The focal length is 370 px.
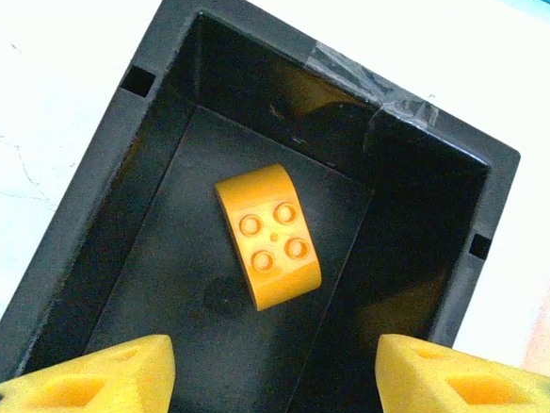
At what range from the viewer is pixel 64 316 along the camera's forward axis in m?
0.105

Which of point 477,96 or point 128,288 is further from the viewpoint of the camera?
point 477,96

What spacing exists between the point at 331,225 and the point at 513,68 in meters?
0.150

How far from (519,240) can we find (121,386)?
225 millimetres

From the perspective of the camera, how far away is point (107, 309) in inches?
6.43

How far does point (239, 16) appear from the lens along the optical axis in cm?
10.9

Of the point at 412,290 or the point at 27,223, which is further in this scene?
the point at 27,223

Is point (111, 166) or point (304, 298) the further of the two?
point (304, 298)

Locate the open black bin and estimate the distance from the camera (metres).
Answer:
[100, 204], 0.096 metres

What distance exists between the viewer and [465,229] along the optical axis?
0.122 meters

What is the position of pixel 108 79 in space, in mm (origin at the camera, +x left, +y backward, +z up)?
(77, -170, 58)

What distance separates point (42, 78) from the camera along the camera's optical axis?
165 mm

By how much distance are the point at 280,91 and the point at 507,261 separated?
169 mm

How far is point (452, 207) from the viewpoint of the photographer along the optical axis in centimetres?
13.2

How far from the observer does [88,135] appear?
167 millimetres

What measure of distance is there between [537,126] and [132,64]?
0.746 ft

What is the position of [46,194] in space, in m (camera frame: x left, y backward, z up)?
(0.102, -0.162, 0.005)

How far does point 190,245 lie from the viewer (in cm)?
17.2
